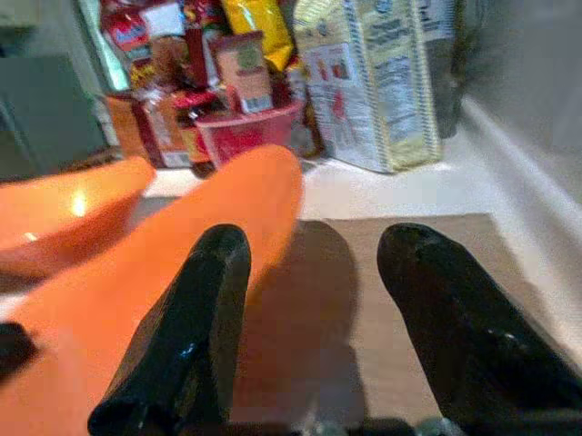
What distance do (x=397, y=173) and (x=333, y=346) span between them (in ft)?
0.820

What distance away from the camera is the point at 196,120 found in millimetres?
427

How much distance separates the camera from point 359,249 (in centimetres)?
26.1

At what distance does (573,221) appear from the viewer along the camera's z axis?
0.184 metres

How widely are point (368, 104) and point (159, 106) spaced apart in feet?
1.054

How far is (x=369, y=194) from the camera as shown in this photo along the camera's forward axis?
351 mm

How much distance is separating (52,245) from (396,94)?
1.065 feet

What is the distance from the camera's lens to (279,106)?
39.4 centimetres

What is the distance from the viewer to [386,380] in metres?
0.158

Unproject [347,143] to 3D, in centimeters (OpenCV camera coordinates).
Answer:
(6.5, -8.2, 42.3)

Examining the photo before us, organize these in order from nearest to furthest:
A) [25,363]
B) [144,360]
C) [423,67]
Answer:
[144,360] < [25,363] < [423,67]

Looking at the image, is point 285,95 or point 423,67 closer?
point 423,67

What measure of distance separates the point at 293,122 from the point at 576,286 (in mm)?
299

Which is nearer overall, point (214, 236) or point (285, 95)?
point (214, 236)

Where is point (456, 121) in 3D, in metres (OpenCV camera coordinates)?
(0.216, -0.122, 0.477)

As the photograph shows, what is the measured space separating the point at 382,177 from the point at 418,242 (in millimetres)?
312

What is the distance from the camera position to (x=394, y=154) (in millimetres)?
380

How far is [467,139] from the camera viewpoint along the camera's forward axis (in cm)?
42.9

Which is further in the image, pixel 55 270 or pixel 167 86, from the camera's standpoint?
pixel 167 86

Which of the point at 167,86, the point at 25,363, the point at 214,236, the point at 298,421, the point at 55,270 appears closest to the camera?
the point at 214,236

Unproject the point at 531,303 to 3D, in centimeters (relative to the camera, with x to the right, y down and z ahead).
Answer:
(12.0, 4.5, 18.2)

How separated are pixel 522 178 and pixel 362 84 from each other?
0.541 feet

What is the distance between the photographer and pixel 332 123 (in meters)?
0.434
